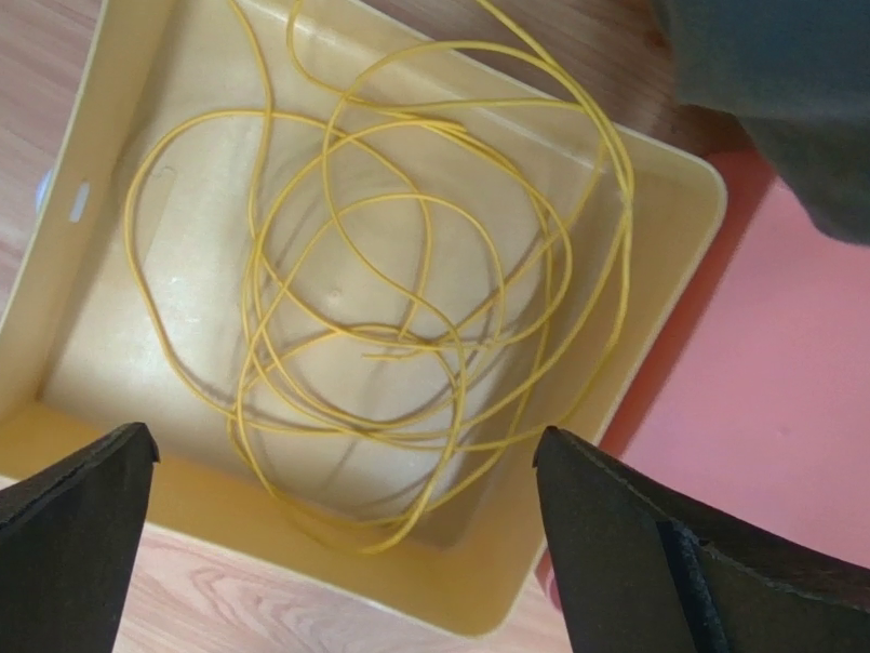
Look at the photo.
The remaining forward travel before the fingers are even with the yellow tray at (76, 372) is 94 millimetres.
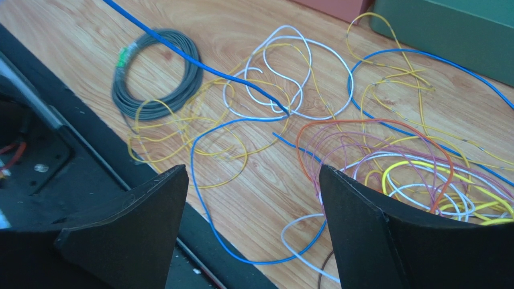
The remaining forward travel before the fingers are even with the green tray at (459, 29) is 135 millimetres.
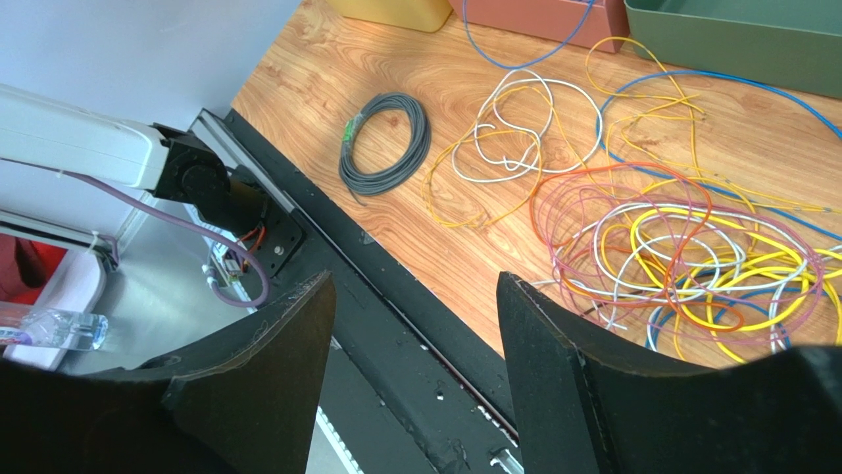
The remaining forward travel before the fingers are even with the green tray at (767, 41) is 183 millimetres.
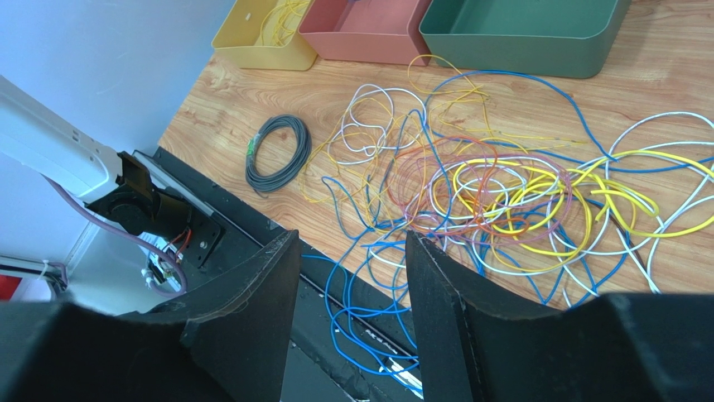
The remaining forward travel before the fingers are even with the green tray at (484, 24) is 355 millimetres.
